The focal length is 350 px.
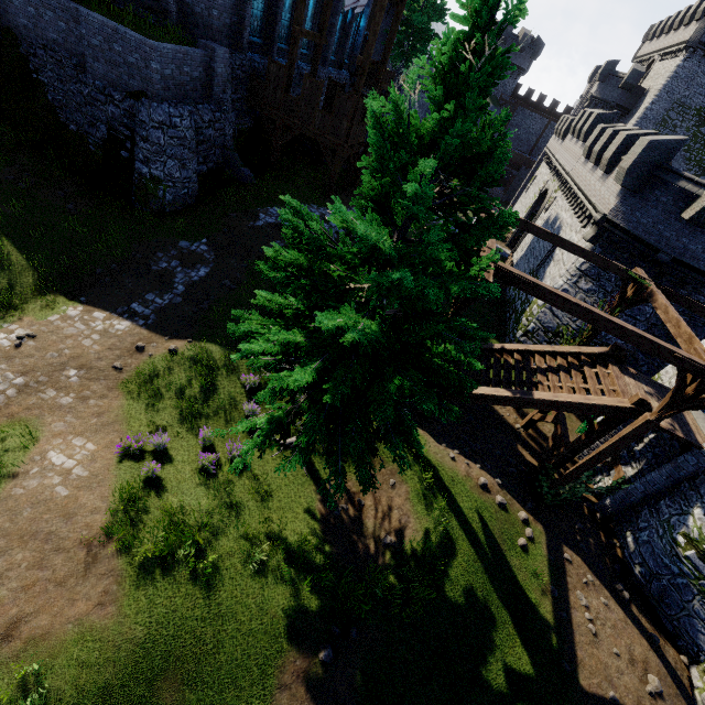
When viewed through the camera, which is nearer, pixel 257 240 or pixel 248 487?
pixel 248 487

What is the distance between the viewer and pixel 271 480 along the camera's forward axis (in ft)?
34.2

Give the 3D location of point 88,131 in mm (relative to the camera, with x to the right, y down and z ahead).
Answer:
(-12115, -10142, 16188)

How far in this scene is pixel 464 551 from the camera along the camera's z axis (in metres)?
10.3

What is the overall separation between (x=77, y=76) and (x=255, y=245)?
10.4 metres

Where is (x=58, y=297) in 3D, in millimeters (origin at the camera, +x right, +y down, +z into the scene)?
(-10976, -2039, 13180)

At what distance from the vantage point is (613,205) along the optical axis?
1630 centimetres

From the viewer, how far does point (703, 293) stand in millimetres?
15875

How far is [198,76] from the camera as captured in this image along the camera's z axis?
635 inches

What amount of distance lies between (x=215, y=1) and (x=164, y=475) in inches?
805

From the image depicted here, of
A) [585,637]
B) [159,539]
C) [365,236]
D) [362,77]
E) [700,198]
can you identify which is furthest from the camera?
[362,77]

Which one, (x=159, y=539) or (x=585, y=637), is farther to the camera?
(x=585, y=637)

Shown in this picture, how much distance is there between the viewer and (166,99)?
15.2 metres

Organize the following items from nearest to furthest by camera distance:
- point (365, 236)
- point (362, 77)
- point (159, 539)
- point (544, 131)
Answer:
point (365, 236), point (159, 539), point (362, 77), point (544, 131)

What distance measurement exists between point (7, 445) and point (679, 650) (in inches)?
800

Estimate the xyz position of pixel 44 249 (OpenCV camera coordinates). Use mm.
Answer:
(-12133, -4059, 13891)

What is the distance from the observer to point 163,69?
47.3ft

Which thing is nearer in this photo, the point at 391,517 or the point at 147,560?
the point at 147,560

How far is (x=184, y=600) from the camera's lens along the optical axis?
7566mm

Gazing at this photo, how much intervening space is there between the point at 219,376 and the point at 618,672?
14.3 meters

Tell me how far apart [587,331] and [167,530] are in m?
16.1

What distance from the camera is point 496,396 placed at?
12.3 m

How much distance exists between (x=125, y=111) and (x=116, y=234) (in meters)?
5.31
